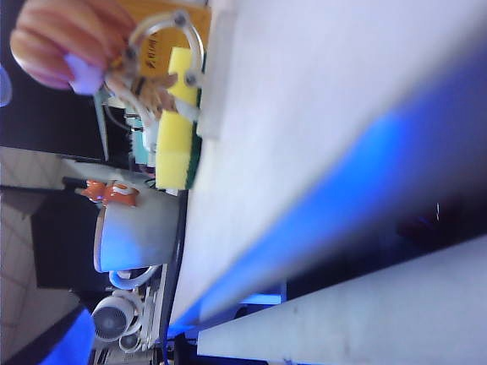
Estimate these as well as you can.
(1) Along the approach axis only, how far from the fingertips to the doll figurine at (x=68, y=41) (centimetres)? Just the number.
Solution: 10.3
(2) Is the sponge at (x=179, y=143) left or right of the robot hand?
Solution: left
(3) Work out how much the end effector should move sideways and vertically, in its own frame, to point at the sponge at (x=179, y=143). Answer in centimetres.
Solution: 6.6 left, 5.6 down
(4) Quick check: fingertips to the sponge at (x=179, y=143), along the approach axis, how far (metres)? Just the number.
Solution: 0.186
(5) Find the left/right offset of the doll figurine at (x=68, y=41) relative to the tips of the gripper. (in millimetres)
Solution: 81 left
